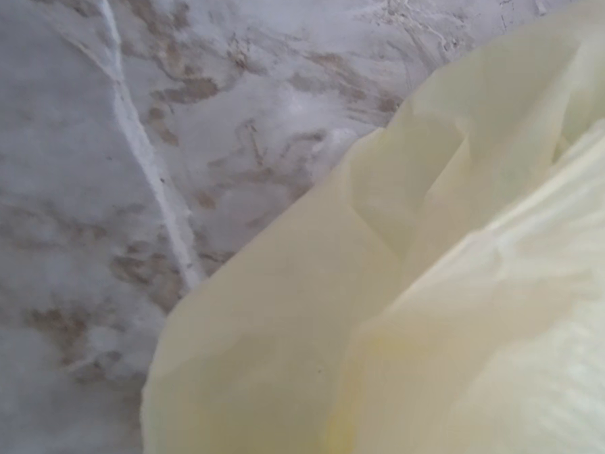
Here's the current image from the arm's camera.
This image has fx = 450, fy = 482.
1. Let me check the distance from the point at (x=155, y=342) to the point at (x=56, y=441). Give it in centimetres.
2.8 centimetres.
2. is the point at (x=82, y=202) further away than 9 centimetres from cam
Yes.
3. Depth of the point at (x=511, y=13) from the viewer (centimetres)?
25.5 centimetres.
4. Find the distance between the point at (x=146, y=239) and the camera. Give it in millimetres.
132 millimetres.
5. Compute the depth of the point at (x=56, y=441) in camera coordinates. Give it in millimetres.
107 millimetres.
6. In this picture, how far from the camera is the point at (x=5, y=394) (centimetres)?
10.8 centimetres.
